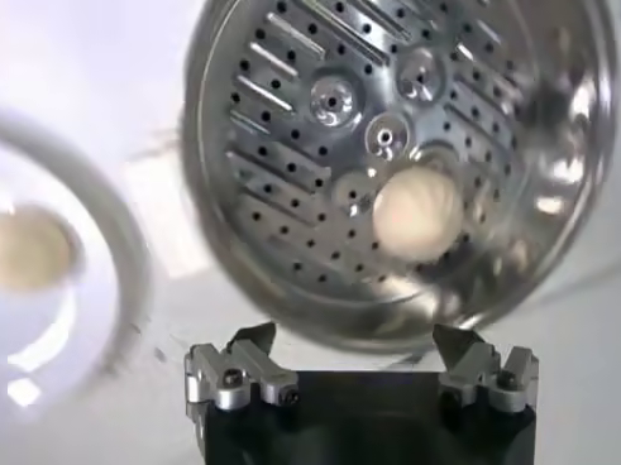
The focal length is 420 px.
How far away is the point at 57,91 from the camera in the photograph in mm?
374

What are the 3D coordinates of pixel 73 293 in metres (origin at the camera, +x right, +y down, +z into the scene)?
(-0.228, 0.059, 0.413)

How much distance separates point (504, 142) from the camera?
14.44 inches

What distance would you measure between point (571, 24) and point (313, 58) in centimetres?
20.7

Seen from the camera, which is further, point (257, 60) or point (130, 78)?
point (130, 78)

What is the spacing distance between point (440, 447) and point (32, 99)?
41.7 cm

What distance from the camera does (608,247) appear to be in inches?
20.56

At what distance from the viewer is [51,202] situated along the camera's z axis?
1.277 ft

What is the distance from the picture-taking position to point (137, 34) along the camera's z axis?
1.220ft

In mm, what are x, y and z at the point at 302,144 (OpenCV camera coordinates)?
(-6, -71, 337)

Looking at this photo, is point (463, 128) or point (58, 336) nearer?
point (463, 128)

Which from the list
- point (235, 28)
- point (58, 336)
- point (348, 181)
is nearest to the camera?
point (235, 28)

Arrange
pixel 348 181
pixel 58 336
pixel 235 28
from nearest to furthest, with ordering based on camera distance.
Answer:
1. pixel 235 28
2. pixel 348 181
3. pixel 58 336

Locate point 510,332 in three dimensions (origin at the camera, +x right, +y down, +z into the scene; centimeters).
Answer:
(25.1, 12.6, 50.2)

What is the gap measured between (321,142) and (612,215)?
41.5 centimetres

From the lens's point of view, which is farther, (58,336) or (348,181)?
(58,336)

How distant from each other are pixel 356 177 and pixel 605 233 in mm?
385

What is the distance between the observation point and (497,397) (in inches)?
5.72

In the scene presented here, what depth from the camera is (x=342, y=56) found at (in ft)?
1.066

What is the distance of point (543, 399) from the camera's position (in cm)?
41.3

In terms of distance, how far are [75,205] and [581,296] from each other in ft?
1.879

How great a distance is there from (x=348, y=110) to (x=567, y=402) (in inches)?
14.09

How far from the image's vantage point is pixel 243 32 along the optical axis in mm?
305
